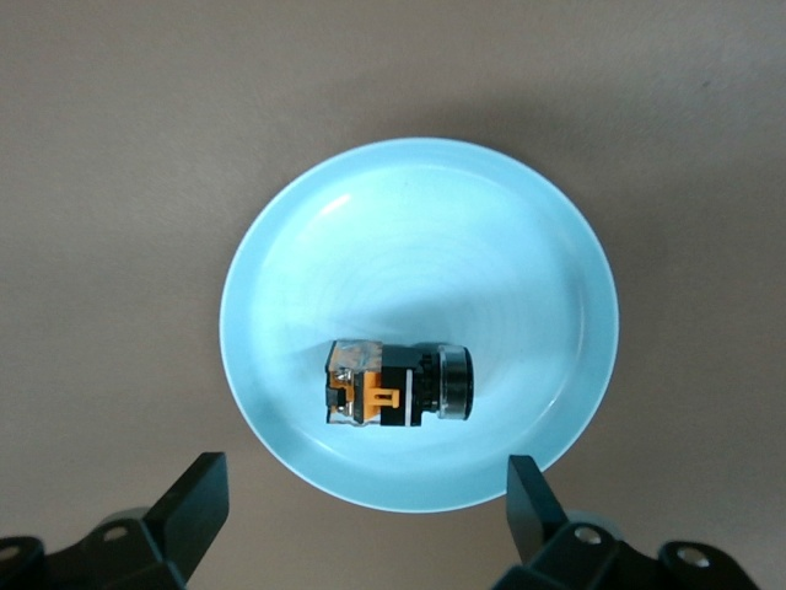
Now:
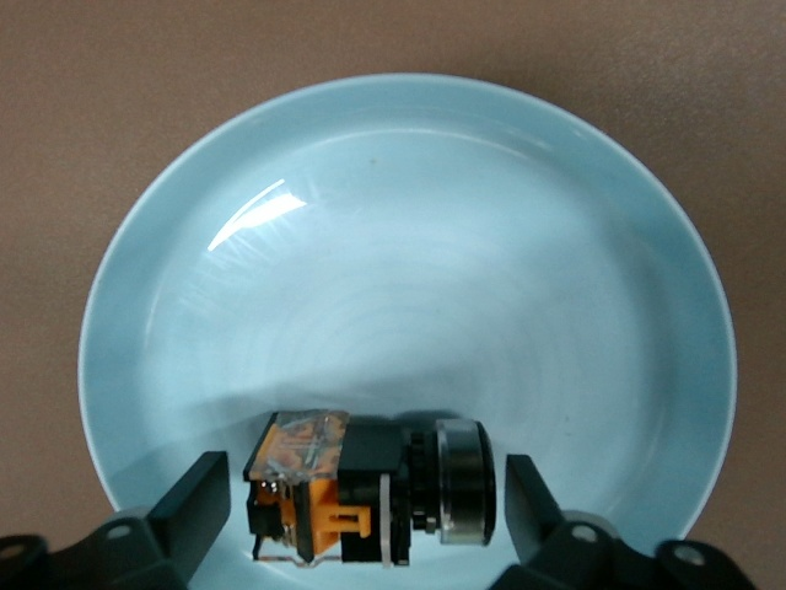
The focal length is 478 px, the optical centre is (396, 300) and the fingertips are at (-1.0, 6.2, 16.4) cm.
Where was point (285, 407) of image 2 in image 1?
[341, 337]
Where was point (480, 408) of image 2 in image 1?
[466, 341]
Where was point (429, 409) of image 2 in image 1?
[432, 341]
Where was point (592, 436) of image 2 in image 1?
[536, 362]
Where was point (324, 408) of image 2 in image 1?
[366, 339]
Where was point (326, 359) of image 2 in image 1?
[368, 306]
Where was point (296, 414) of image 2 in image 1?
[348, 342]
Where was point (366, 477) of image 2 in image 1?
[398, 371]
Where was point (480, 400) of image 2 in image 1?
[466, 335]
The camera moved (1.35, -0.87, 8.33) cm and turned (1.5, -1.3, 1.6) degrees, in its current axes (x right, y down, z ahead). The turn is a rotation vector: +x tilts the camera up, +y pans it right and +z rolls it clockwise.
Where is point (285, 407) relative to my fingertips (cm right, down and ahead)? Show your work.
Match in image 1: (341, 337)
Lens distortion: small
With the camera's turn undone = (341, 337) rotated by (-1.5, 1.3, -1.6) degrees = (353, 351)
Shift in x = 353 - 285 = 68 px
Pixels from centre = 353 - 396 = -43 px
Depth = (focal length × move right - pixels from centre × move ahead) / shift = (478 × 1.35 - (-43) × 8.33) / 68 = (645.3 - (-358.19)) / 68 = 1003.49 / 68 = 14.8 cm
Right of the camera = (x - centre x) × depth / focal length = (285 - 396) × 14.8 / 478 = -3.4 cm
Down from the camera = (y - centre y) × depth / focal length = (407 - 300) × 14.8 / 478 = 3.3 cm
Offset = (right, down, depth) - fingertips = (-3.4, 3.3, 14.8) - (-1.0, 6.2, 16.4) = (-2.4, -2.9, -1.6) cm
Between the fingers? no
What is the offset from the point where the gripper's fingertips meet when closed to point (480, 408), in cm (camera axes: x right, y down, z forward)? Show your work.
Match in image 1: (466, 341)
Lens distortion: small
With the camera's turn undone = (466, 341) rotated by (-1.5, 1.3, -1.6) degrees = (479, 352)
Shift in y = 352 - 408 = -56 px
Pixels from centre = 352 - 300 = 52 px
Depth = (focal length × move down - pixels from centre × move ahead) / shift = (478 × (-0.87) - 52 × 8.33) / (-56) = (-415.86 - 433.16) / (-56) = -849.02 / (-56) = 15.2 cm
Right of the camera = (x - centre x) × depth / focal length = (480 - 396) × 15.2 / 478 = 2.7 cm
Down from the camera = (y - centre y) × depth / focal length = (408 - 300) × 15.2 / 478 = 3.4 cm
Offset = (right, down, depth) - fingertips = (2.7, 3.4, 15.2) - (-1.0, 6.2, 16.4) = (3.7, -2.8, -1.2) cm
Between the fingers? no
